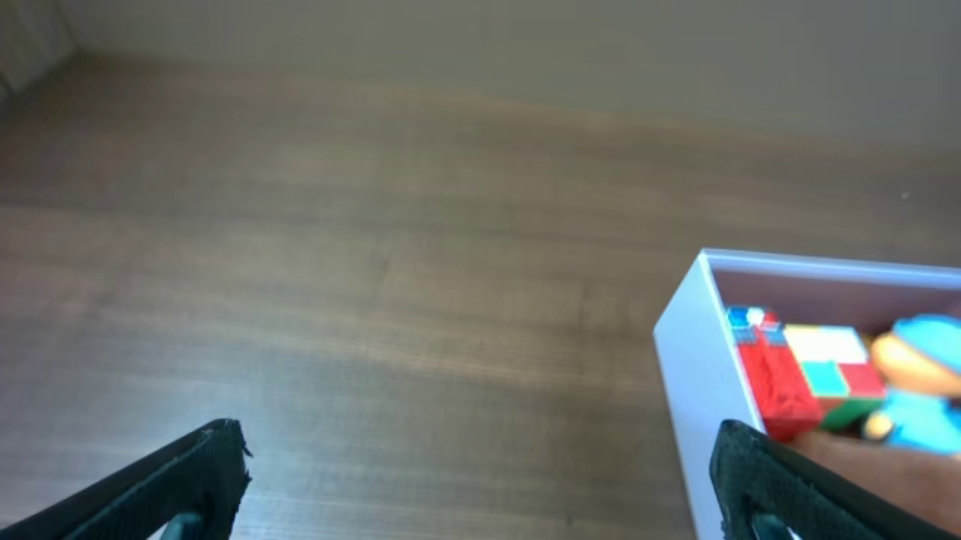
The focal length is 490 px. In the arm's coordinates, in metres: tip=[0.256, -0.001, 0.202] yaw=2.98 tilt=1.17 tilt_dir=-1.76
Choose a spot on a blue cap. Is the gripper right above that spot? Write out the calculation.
Blue cap: at (928, 332)
Spot straight below the gripper: below the image
Gap right in the image ≈ 0.286 m
Gap up in the image ≈ 0.133 m
Image right, in the arm's axes = (cos(yaw), sin(yaw)) = (cos(2.98), sin(2.98)) = (-0.987, 0.161)
Image up, in the arm's axes = (-sin(yaw), cos(yaw)) = (-0.161, -0.987)
Move = gap right · image right + gap up · image up = 0.286 · (-0.987, 0.161) + 0.133 · (-0.161, -0.987) = (-0.304, -0.085) m
Goal = tip + move = (0.256, -0.001) + (-0.304, -0.085) = (-0.048, -0.086) m
Distance to move = √((-0.304)² + (-0.085)²) = 0.316 m
Lined up (within 0.02 m)? 0.316 ≥ 0.02, so no
